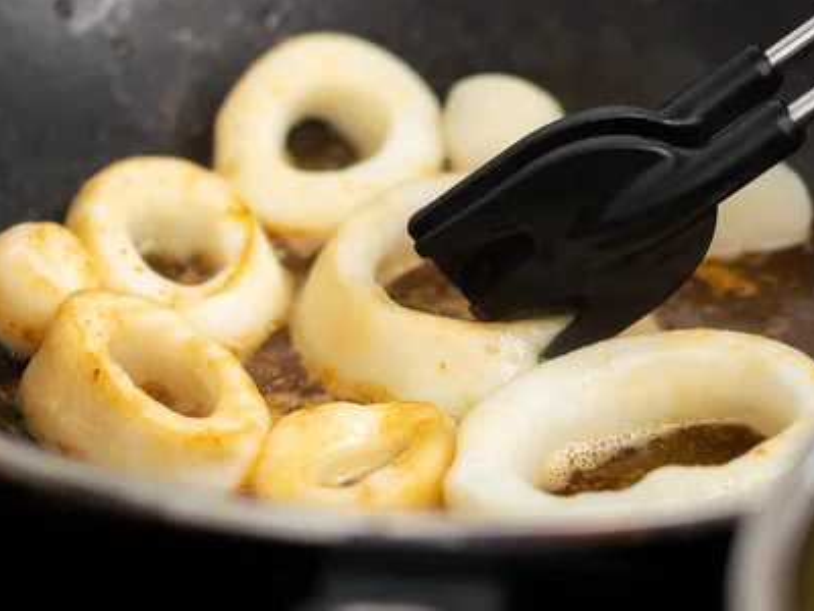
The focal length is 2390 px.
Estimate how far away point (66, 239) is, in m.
0.477
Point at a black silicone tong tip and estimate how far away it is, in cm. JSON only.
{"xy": [601, 225], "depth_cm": 44.3}
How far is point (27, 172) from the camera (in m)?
0.508
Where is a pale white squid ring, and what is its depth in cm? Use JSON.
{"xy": [631, 408], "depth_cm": 44.5}
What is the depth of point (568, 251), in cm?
45.0
